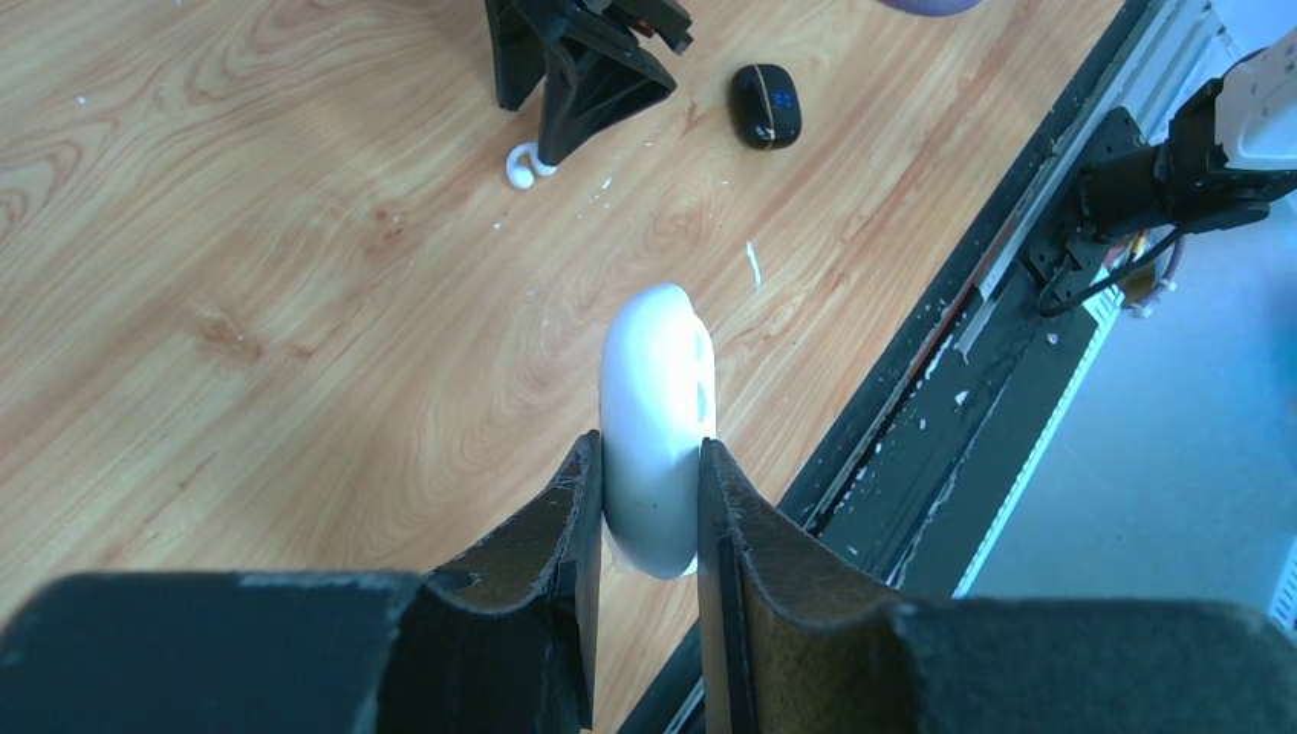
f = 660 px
For the white pebble-shaped charging case at pixel 659,358, the width is 24 millimetres.
The white earbud at pixel 516,168 has a depth from the camera of 357 millimetres.
At full length, the white pebble-shaped charging case at pixel 659,358 measures close to 64 millimetres.
From the lens, the white pebble-shaped charging case at pixel 659,358 is about 139 millimetres away.
